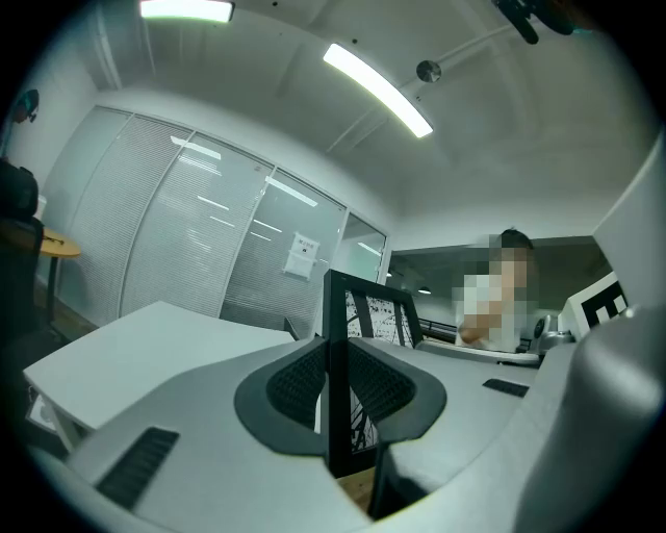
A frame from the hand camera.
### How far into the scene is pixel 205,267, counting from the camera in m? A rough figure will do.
It's roughly 1.3 meters from the lens.

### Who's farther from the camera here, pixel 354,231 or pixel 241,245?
Probably pixel 354,231.

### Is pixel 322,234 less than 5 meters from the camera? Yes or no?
yes

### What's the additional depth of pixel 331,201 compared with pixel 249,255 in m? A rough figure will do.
It's 0.6 meters deeper.

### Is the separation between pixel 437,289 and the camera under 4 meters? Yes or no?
no

